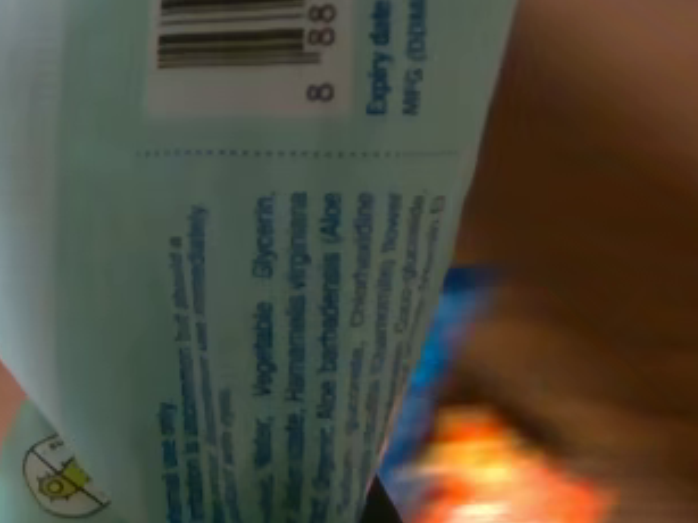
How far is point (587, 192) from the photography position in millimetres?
298

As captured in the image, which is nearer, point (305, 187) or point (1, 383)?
point (305, 187)

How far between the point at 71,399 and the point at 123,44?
1.32 inches

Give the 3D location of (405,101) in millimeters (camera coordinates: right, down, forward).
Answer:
(5, -14, 64)

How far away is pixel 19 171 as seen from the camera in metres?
0.07

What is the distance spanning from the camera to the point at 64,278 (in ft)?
0.22

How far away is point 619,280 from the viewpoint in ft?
0.96

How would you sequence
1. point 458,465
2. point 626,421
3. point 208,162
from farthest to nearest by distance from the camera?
1. point 626,421
2. point 458,465
3. point 208,162

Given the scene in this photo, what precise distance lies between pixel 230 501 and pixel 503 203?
0.24 m

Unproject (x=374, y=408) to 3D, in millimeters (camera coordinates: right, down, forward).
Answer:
(2, 13, 67)

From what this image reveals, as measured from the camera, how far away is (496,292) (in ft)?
0.93

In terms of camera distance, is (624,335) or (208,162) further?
(624,335)

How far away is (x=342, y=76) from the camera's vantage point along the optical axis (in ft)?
0.20

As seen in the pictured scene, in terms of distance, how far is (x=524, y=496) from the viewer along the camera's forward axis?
0.23m

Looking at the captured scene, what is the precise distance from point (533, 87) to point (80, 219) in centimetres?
26.2

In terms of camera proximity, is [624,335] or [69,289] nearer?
[69,289]

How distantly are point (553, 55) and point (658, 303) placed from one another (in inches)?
4.11

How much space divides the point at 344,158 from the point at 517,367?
229 millimetres

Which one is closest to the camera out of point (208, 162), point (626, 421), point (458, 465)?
point (208, 162)

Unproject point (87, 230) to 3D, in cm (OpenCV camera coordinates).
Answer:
(-2.4, -0.3, 6.6)

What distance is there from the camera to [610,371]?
0.29 m

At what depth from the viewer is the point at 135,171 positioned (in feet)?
0.21
